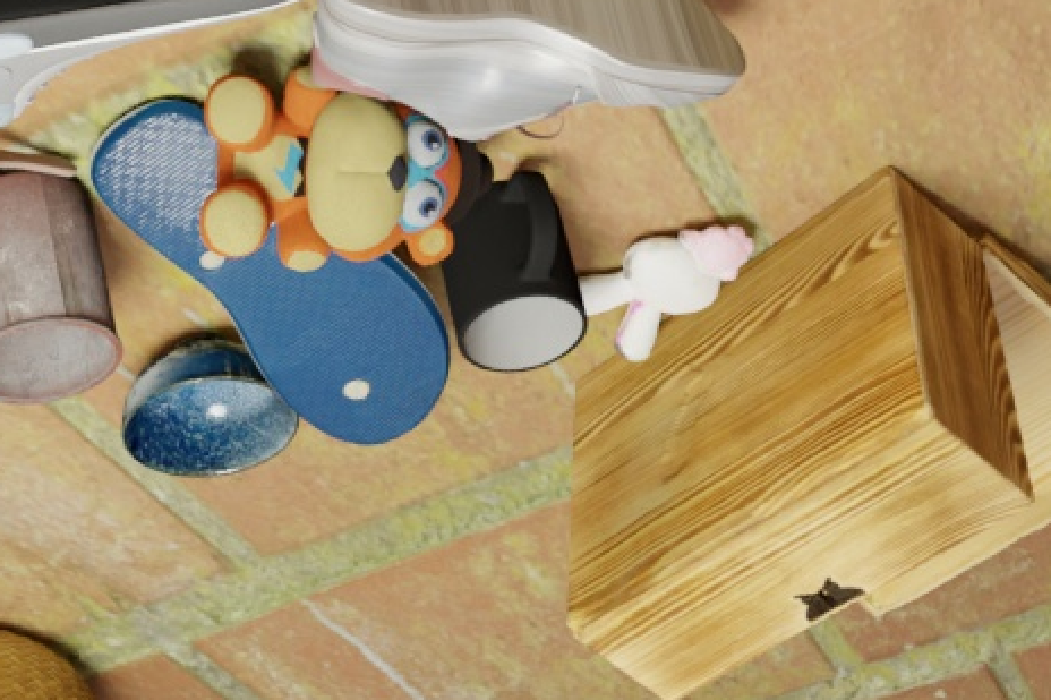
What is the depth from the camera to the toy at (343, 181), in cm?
114.5
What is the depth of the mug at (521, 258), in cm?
123.8
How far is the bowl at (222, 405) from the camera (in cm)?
133.3
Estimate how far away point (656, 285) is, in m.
1.299
